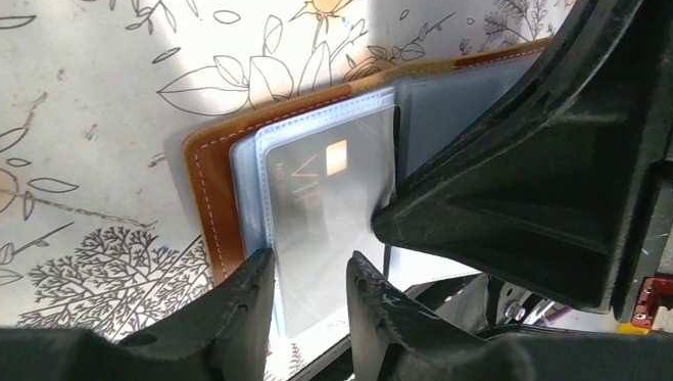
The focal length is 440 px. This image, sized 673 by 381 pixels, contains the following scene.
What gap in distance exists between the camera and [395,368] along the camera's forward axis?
61 mm

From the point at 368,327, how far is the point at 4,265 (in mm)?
92

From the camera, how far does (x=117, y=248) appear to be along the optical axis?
12.1 cm

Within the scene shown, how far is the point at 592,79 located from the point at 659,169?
26 millimetres

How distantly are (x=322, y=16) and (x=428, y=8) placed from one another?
1.78 inches

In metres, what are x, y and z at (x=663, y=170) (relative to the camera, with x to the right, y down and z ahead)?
(0.075, -0.005, 0.104)

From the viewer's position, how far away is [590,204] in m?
0.13

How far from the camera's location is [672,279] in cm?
11.4

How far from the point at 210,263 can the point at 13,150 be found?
0.07m

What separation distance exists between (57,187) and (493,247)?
13.3cm

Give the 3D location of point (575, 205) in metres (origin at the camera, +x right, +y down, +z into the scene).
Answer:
(0.070, 0.005, 0.131)

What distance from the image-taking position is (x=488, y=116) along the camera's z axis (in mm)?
143

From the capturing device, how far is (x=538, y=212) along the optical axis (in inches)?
5.31

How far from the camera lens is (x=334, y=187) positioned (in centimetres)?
15.3

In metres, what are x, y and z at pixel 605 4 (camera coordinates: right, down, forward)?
(0.059, -0.041, 0.101)

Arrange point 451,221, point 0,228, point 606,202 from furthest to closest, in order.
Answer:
point 451,221, point 606,202, point 0,228

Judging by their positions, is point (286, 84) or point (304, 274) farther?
point (304, 274)

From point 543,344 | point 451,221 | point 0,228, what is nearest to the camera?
point 543,344

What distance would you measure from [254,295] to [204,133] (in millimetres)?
49

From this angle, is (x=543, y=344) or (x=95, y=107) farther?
(x=95, y=107)

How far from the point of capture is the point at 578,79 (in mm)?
103

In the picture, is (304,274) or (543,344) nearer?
(543,344)

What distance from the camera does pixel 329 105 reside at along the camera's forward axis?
0.14 metres
